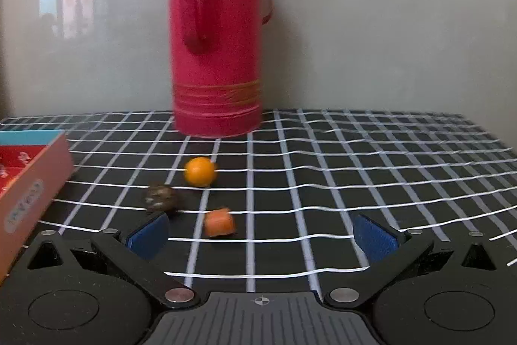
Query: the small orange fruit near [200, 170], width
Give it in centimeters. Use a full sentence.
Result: The small orange fruit near [200, 170] has a width of 3.4 centimeters.
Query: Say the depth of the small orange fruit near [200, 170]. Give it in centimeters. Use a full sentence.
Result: From where the picture was taken, the small orange fruit near [200, 170] is about 28.8 centimeters away.
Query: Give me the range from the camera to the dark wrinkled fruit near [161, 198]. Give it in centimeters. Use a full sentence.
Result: Measured from the camera, the dark wrinkled fruit near [161, 198] is 24.8 centimeters away.
